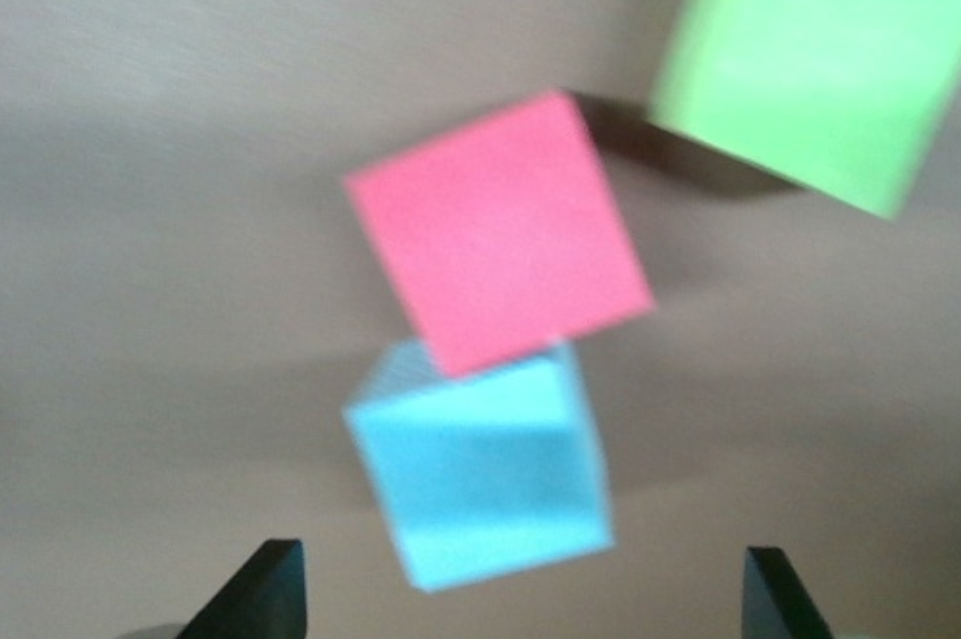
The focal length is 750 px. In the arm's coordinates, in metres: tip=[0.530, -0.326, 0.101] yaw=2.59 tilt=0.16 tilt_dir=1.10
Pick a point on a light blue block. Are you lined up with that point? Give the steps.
Light blue block: at (492, 470)
Going straight down, the gripper lands at: (533, 478)
Offset right in the picture ≈ -0.012 m
Offset up in the picture ≈ 0.003 m
Picture right, in the arm's axes = (cos(yaw), sin(yaw)) = (cos(2.59), sin(2.59)) = (-0.852, 0.524)
Picture up, in the arm's axes = (-sin(yaw), cos(yaw)) = (-0.524, -0.852)
Move = offset right * picture right + offset up * picture up = -0.012 * (-0.852, 0.524) + 0.003 * (-0.524, -0.852) = (0.009, -0.009) m
New position = tip + move = (0.530, -0.326) + (0.009, -0.009) = (0.539, -0.335) m
Distance to move = sqrt(0.009^2 + (-0.009)^2) = 0.013 m
Lined up (within 0.02 m)? 0.013 < 0.02, so yes
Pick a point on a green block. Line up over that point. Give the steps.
Green block: at (821, 47)
Going straight down, the gripper lands at: (533, 478)
Offset right in the picture ≈ 0.073 m
Offset up in the picture ≈ 0.116 m
Picture right, in the arm's axes = (cos(yaw), sin(yaw)) = (cos(2.59), sin(2.59)) = (-0.852, 0.524)
Picture up, in the arm's axes = (-sin(yaw), cos(yaw)) = (-0.524, -0.852)
Move = offset right * picture right + offset up * picture up = 0.073 * (-0.852, 0.524) + 0.116 * (-0.524, -0.852) = (-0.123, -0.061) m
New position = tip + move = (0.530, -0.326) + (-0.123, -0.061) = (0.407, -0.387) m
Distance to move = sqrt((-0.123)^2 + (-0.061)^2) = 0.137 m
Lined up already (within 0.02 m)? 0.137 >= 0.02, so no
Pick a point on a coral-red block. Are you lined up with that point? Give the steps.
Coral-red block: at (499, 228)
Going straight down, the gripper lands at: (533, 478)
Offset right in the picture ≈ -0.007 m
Offset up in the picture ≈ 0.072 m
Picture right, in the arm's axes = (cos(yaw), sin(yaw)) = (cos(2.59), sin(2.59)) = (-0.852, 0.524)
Picture up, in the arm's axes = (-sin(yaw), cos(yaw)) = (-0.524, -0.852)
Move = offset right * picture right + offset up * picture up = -0.007 * (-0.852, 0.524) + 0.072 * (-0.524, -0.852) = (-0.032, -0.065) m
New position = tip + move = (0.530, -0.326) + (-0.032, -0.065) = (0.498, -0.391) m
Distance to move = sqrt((-0.032)^2 + (-0.065)^2) = 0.072 m
Lined up (within 0.02 m)? 0.072 >= 0.02, so no
